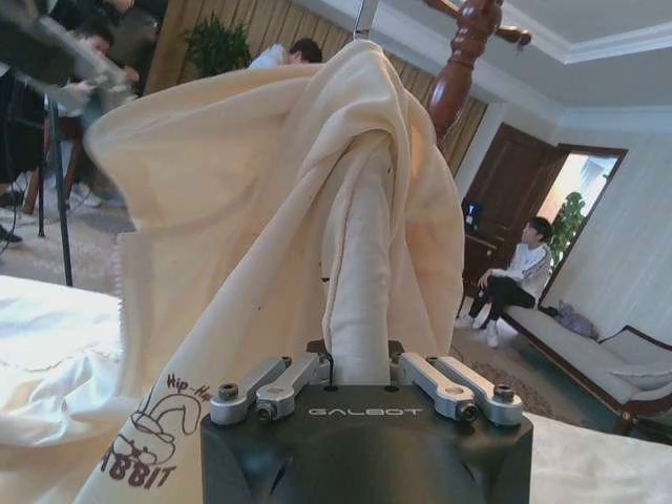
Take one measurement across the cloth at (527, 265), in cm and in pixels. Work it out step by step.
Physical span ≈ 41.3 cm
Edge pixels: (517, 282), (542, 244)
Span in pixels = √((542 − 517)² + (282 − 244)²) = 45 px
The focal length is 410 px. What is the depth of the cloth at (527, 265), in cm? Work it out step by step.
Depth = focal length × physical span / span in pixels = 410 × 41.3 / 45 = 376.3 cm
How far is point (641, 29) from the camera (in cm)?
291.6
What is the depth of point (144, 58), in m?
4.00
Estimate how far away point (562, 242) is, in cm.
440.8
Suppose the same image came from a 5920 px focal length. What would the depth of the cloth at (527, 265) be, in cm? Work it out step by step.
Depth = focal length × physical span / span in pixels = 5920 × 41.3 / 45 = 5433.2 cm
